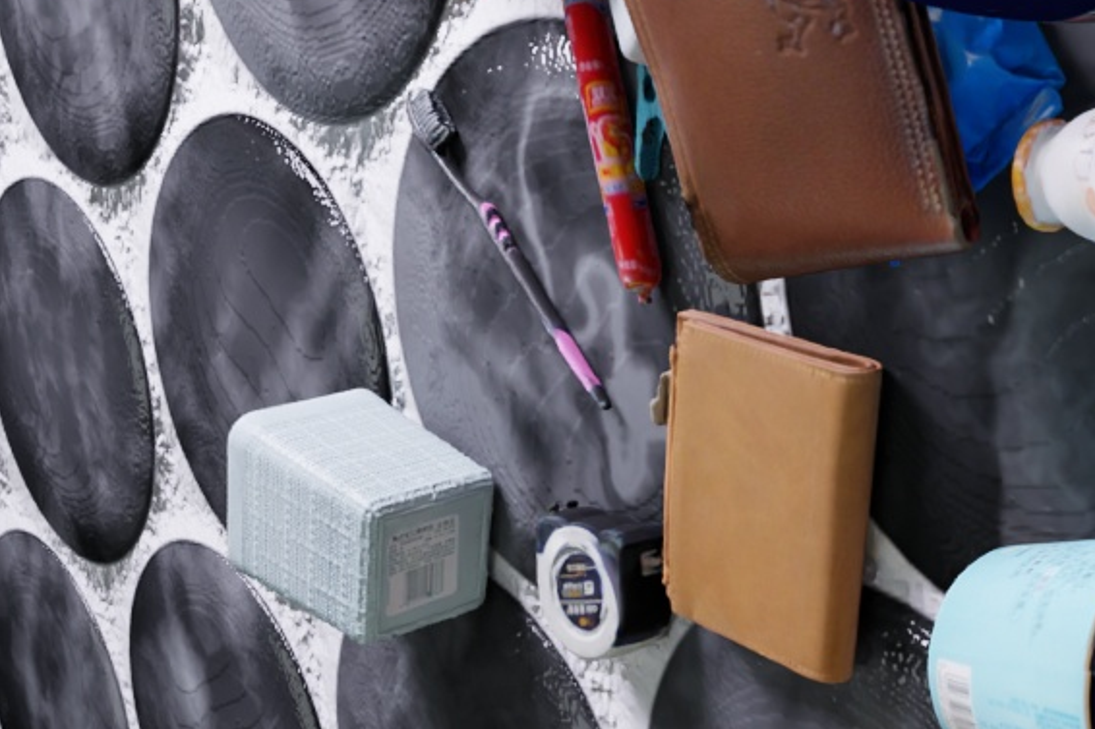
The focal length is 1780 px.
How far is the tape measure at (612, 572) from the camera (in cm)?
80.2
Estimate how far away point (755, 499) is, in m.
0.700
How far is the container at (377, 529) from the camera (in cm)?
89.0
